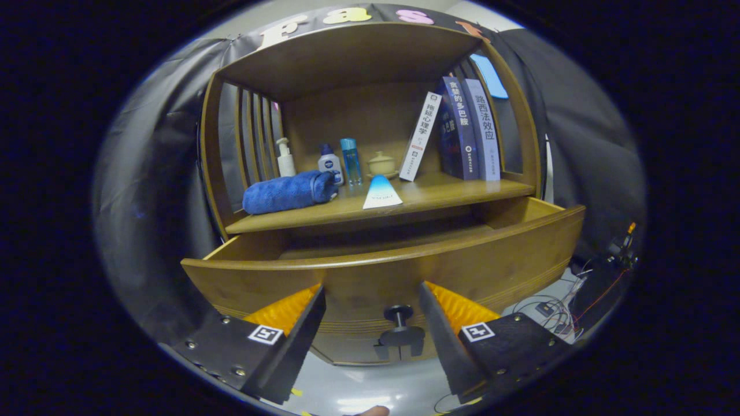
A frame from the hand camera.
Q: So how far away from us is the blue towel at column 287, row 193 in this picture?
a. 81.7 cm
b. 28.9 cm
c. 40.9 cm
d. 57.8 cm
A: b
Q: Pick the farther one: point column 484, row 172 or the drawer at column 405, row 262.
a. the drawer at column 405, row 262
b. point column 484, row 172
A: b
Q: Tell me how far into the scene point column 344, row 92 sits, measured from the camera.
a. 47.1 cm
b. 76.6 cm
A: a
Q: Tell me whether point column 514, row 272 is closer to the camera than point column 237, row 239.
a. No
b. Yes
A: b
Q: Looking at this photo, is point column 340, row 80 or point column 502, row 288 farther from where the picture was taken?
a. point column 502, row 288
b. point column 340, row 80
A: b
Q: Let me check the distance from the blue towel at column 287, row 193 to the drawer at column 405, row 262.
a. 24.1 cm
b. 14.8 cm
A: a
